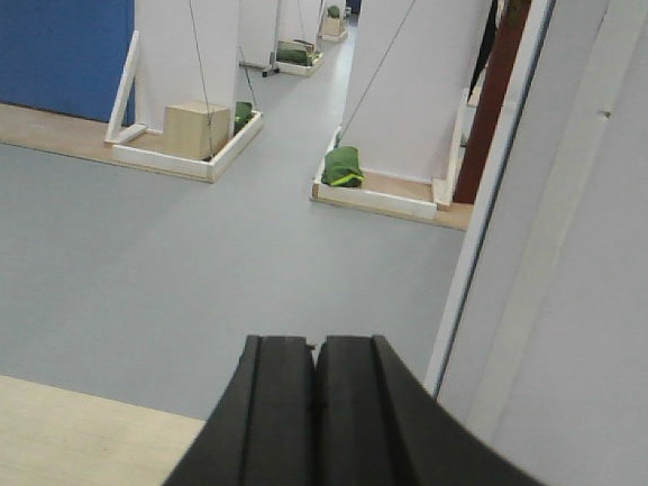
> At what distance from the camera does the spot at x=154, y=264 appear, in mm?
Approximately 2034 millimeters.
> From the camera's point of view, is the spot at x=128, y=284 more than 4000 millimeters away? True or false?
False.
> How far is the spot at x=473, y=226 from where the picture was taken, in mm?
Approximately 518 millimeters.
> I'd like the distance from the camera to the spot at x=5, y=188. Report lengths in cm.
Approximately 243.8 centimeters.
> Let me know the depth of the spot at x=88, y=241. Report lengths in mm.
Approximately 2111 millimeters.
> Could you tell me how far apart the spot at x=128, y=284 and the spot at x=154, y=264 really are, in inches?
Approximately 6.3 inches.
